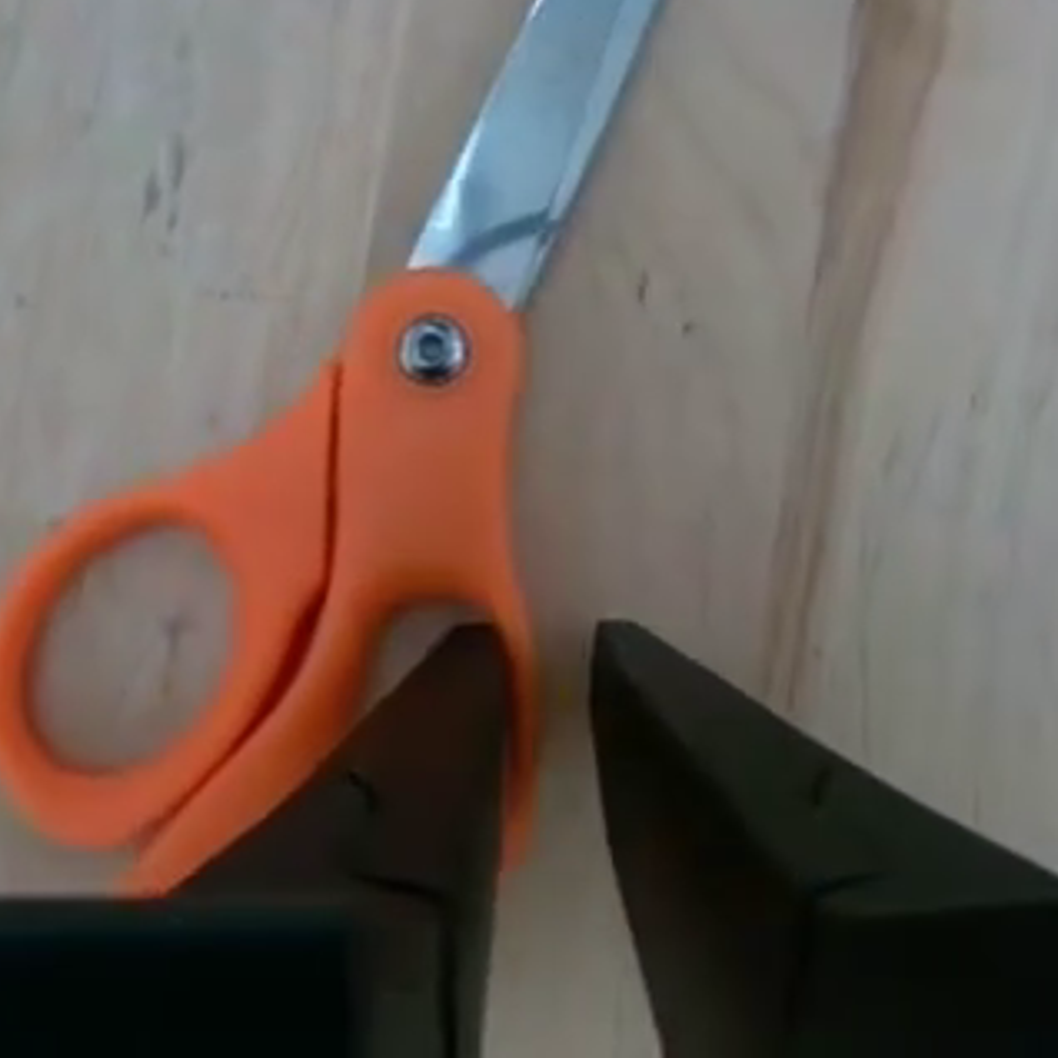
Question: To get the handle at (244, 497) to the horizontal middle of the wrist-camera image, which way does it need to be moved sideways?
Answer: right

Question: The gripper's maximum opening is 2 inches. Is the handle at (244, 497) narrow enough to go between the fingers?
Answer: yes

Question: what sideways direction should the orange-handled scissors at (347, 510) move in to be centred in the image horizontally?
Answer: right

